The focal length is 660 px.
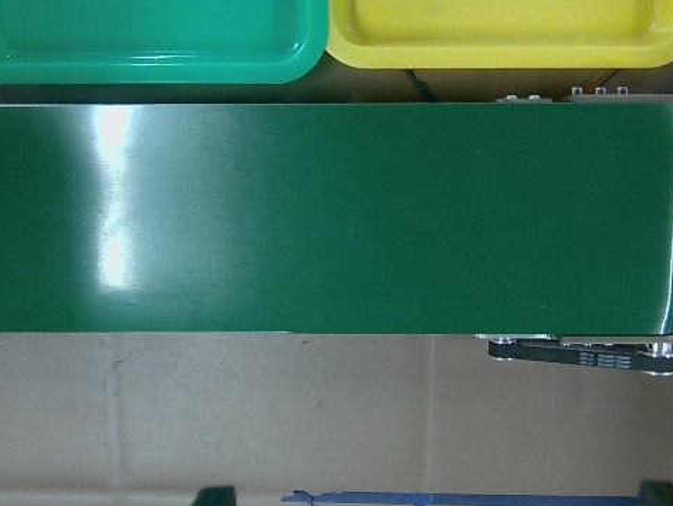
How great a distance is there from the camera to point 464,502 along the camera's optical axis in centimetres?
52.4

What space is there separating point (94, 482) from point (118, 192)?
25.9 cm

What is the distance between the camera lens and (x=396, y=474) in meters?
0.525

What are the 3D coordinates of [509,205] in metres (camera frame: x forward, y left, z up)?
(0.411, -0.110, 0.030)

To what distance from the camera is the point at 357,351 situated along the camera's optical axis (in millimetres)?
510

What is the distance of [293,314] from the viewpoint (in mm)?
435

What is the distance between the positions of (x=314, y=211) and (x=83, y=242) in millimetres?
151

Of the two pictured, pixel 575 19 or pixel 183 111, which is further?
pixel 575 19

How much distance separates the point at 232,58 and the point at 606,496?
443 mm

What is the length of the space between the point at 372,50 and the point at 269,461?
32.6 centimetres

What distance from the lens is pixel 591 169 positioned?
40.2 centimetres

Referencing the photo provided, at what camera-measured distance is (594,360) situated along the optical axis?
43.5 centimetres

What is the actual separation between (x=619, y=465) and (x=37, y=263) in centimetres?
45.4

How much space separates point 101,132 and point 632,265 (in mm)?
348

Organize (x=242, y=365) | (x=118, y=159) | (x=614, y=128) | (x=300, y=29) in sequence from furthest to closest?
(x=242, y=365) > (x=300, y=29) > (x=118, y=159) > (x=614, y=128)

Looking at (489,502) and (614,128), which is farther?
(489,502)

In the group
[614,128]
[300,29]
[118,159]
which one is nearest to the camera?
[614,128]

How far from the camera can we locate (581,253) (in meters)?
0.411

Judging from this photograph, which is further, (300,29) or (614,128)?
(300,29)

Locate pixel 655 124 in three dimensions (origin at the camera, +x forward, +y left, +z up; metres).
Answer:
(0.394, -0.198, 0.080)

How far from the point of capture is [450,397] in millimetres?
510

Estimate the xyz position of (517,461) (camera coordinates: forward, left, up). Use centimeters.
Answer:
(51.4, -14.4, -16.6)

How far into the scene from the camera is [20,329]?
451mm
